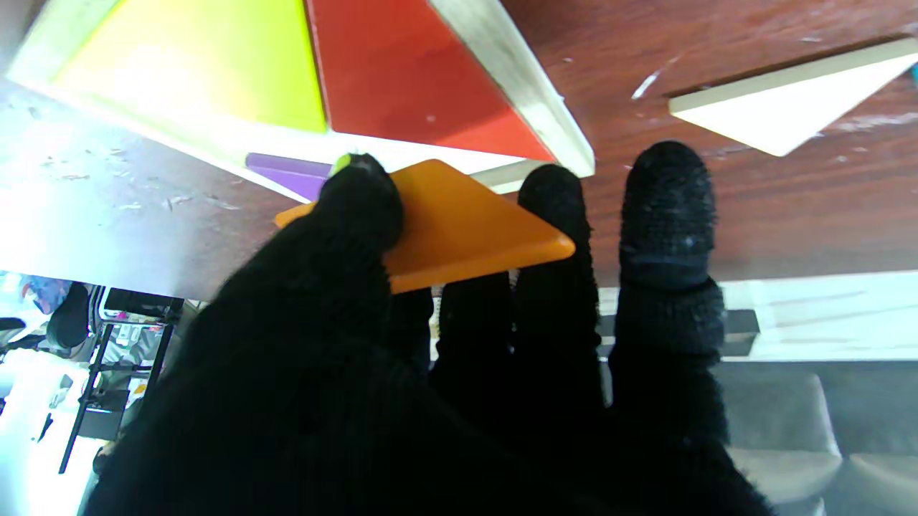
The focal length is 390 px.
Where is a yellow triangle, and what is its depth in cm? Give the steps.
Location: (202, 58)
Edge pixels: (85, 44), (315, 66)
Size in pixels = √((315 − 85)² + (66 − 44)²) = 231 px
Physical size ≈ 6.6 cm
Distance from the camera = focal length × physical size / size in pixels = 390 × 6.6 / 231 = 11.1 cm
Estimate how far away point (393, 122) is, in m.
0.144
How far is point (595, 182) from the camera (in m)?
0.201
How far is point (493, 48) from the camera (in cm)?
11.4
